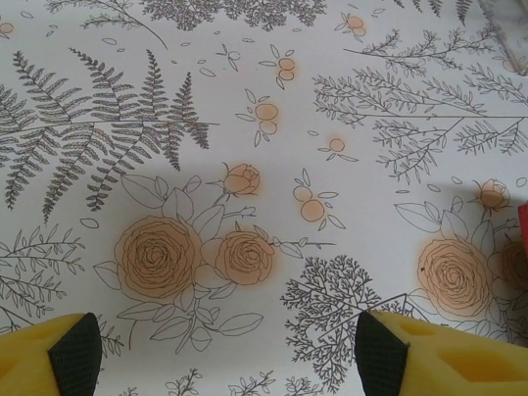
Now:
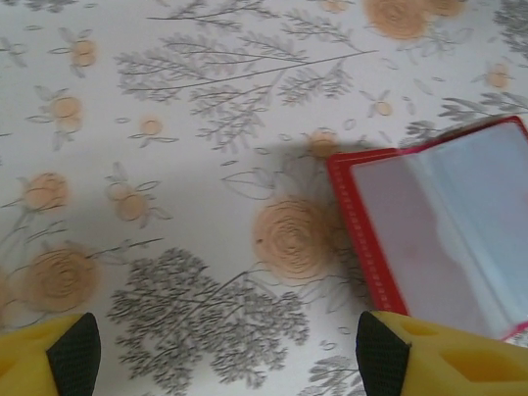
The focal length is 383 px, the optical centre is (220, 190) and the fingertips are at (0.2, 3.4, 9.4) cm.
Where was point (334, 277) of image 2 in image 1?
[491, 323]
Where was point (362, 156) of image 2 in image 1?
out of view
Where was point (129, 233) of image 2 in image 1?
[308, 232]
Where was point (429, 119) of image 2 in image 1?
out of view
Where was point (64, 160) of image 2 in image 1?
[260, 156]
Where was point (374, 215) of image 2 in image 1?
out of view
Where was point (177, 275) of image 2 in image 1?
[344, 280]
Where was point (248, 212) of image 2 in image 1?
[414, 240]
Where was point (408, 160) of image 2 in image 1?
out of view
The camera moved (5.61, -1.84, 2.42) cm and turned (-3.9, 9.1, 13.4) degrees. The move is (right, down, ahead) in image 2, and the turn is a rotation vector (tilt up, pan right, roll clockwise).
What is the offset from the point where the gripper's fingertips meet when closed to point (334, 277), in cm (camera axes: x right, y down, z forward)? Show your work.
Match in image 1: (491, 323)
Lens distortion: small
Without the rotation = (491, 323) rotated by (3.9, -9.1, -13.4) degrees = (423, 232)
Shift in x = 423 − 334 = 89 px
Pixels from centre = 423 − 220 = 203 px
Depth = (focal length × move right − pixels from centre × move ahead) / shift = (383 × 5.61 − 203 × 2.42) / 89 = (2148.63 − 491.26) / 89 = 1657.37 / 89 = 18.6 cm
Right of the camera = (x − centre x) × depth / focal length = (334 − 220) × 18.6 / 383 = 5.5 cm
Down from the camera = (y − centre y) × depth / focal length = (277 − 190) × 18.6 / 383 = 4.2 cm
Offset = (right, down, depth) − fingertips = (5.5, 4.2, 18.6) − (0.2, 3.4, 9.4) = (5.3, 0.8, 9.2) cm
Is that point where the fingertips would close? no
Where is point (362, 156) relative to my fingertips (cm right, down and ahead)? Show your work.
Match in image 1: out of view, so can't triangulate
Depth ≈ 17.3 cm
Right of the camera = (x − centre x) × depth / focal length = (362 − 220) × 17.3 / 383 = 6.4 cm
Down from the camera = (y − centre y) × depth / focal length = (156 − 190) × 17.3 / 383 = -1.5 cm
Offset = (right, down, depth) − fingertips = (6.4, -1.5, 17.3) − (0.2, 3.4, 9.4) = (6.2, -4.9, 7.9) cm
Is that point where the fingertips would close? no
